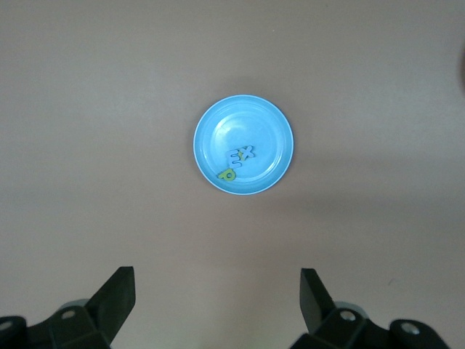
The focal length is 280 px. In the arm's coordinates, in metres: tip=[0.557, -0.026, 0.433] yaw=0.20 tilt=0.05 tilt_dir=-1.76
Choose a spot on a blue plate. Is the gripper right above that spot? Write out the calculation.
Blue plate: pixel (255, 126)
Going straight down, the gripper lands at: (234, 178)
Gap right in the image ≈ 0.045 m
Gap up in the image ≈ 0.106 m
Image right, in the arm's axes = (cos(yaw), sin(yaw)) = (cos(0.20), sin(0.20)) = (0.980, 0.199)
Image up, in the arm's axes = (-sin(yaw), cos(yaw)) = (-0.199, 0.980)
Move = gap right * image right + gap up * image up = 0.045 * (0.980, 0.199) + 0.106 * (-0.199, 0.980) = (0.023, 0.113) m
Target = tip + move = (0.557, -0.026) + (0.023, 0.113) = (0.580, 0.087) m
Length of the move = sqrt(0.023^2 + 0.113^2) = 0.115 m
Lined up (within 0.02 m)? 0.115 >= 0.02, so no
